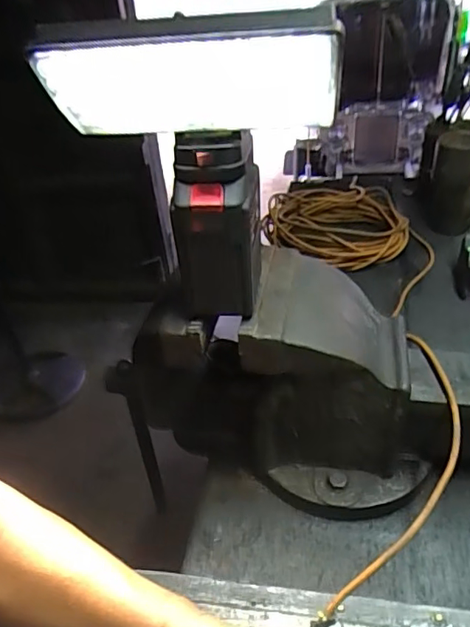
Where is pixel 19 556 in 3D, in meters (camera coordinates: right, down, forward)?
(-0.168, 0.189, 0.389)

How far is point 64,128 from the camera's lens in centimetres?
192.8

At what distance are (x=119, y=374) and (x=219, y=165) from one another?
0.371 meters

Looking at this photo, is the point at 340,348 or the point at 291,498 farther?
the point at 291,498

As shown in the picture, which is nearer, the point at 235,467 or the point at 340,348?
the point at 340,348

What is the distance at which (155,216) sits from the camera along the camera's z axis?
2.214m

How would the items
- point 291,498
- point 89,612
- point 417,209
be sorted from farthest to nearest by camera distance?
1. point 417,209
2. point 291,498
3. point 89,612

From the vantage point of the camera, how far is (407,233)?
4.250 ft

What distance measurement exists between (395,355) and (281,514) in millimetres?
254

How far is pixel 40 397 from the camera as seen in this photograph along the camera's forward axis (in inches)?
82.41

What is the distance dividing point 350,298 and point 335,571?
33.5cm

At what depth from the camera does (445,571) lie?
597 millimetres

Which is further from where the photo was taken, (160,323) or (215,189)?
(160,323)

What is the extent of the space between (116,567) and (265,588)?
0.217 meters

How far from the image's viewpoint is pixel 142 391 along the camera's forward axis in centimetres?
74.6

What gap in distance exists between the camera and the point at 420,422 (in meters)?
0.636

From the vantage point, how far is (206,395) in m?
0.701

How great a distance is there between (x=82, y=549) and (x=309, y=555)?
12.29 inches

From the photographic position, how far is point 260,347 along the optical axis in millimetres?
555

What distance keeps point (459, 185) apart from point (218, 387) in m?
0.850

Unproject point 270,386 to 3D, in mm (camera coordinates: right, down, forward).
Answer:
(43, 89, 628)

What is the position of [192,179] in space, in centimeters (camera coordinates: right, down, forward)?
(-3.8, -11.9, 49.8)

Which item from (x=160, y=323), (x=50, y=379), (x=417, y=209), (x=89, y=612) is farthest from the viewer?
(x=50, y=379)
